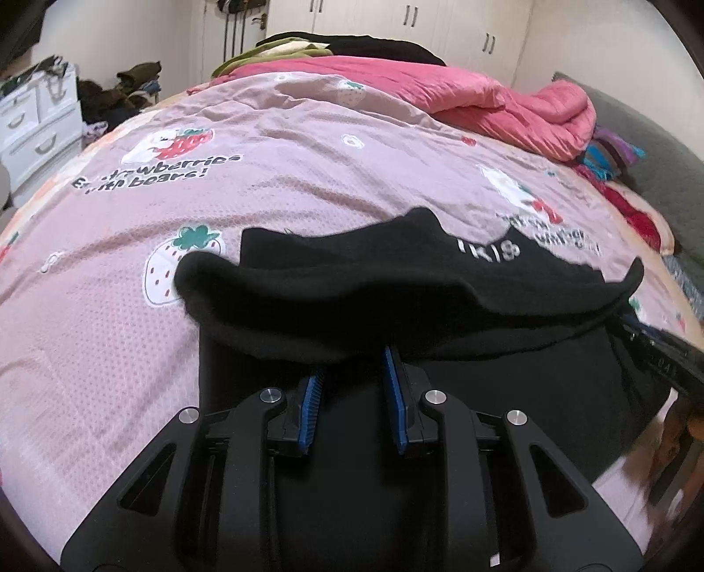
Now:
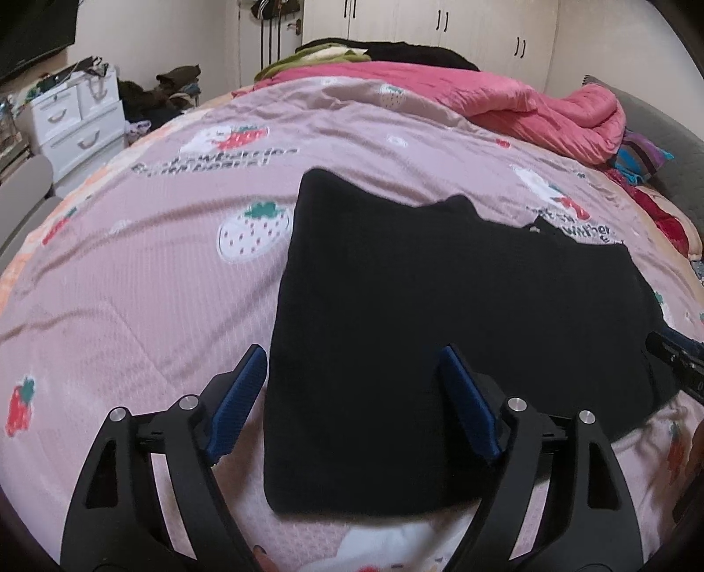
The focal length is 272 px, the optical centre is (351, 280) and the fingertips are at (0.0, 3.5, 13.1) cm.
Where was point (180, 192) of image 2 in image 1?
[113, 214]
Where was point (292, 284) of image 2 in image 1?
[212, 343]
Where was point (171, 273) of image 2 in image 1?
[98, 320]
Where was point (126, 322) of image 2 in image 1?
[61, 379]
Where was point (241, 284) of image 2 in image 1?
[166, 336]
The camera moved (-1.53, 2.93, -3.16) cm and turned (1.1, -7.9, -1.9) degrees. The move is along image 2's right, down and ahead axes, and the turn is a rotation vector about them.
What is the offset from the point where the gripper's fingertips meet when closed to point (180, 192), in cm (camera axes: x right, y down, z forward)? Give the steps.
Same point in image 1: (113, 214)
Lens distortion: too large to triangulate
Depth ~ 24.4 cm
Right of the camera ~ -18.8 cm
Down from the camera ~ -9.7 cm
Offset = (right, down, depth) - fingertips = (-18.8, -9.7, 24.4) - (0.0, 3.5, 13.1) = (-18.8, -13.2, 11.3) cm
If I closed now, would that point be between the fingertips? no
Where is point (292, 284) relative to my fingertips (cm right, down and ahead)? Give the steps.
Same point in image 1: (212, 343)
Lens distortion: too large to triangulate
Depth ~ 15.0 cm
Right of the camera = (x - centre x) * depth / focal length = (292 - 351) * 15.0 / 272 = -3.3 cm
Down from the camera = (y - centre y) * depth / focal length = (284 - 280) * 15.0 / 272 = 0.2 cm
Offset = (right, down, depth) - fingertips = (-3.3, 0.2, 15.0) - (0.0, 3.5, 13.1) = (-3.3, -3.3, 1.9) cm
If I closed now, would that point be between the fingertips? no
